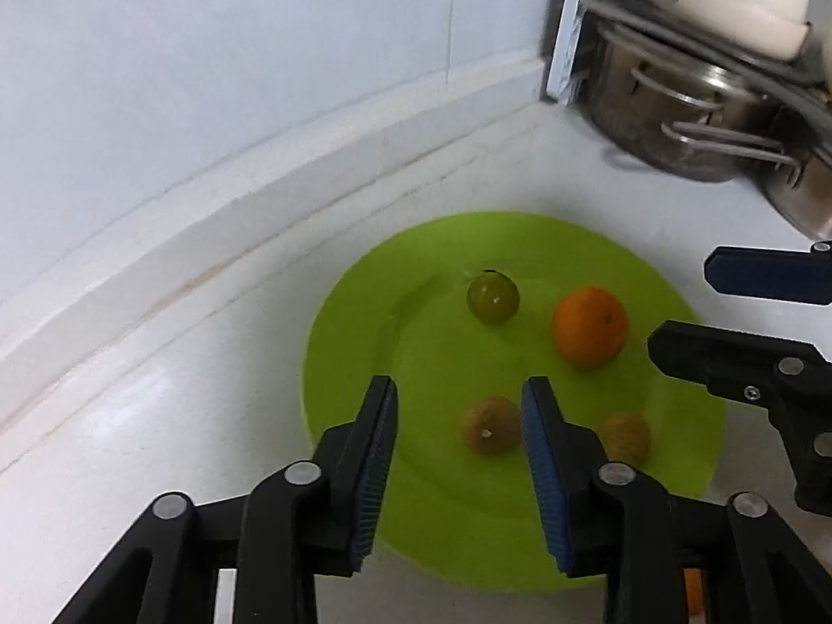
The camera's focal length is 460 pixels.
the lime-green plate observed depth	17.5 centimetres
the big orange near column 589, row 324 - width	4.1 centimetres
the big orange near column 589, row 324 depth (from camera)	21.8 centimetres
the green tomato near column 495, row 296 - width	2.9 centimetres
